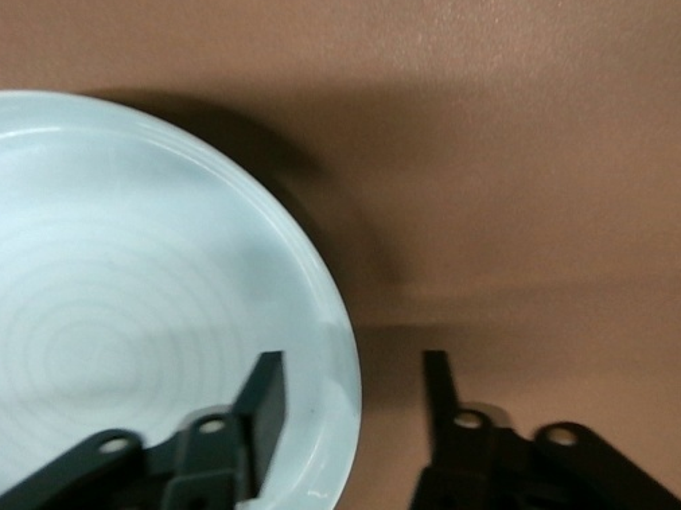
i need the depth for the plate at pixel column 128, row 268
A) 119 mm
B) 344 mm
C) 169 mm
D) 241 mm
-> C
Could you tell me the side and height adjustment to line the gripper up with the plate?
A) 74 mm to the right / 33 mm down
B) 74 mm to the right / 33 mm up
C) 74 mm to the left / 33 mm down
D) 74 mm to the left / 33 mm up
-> D
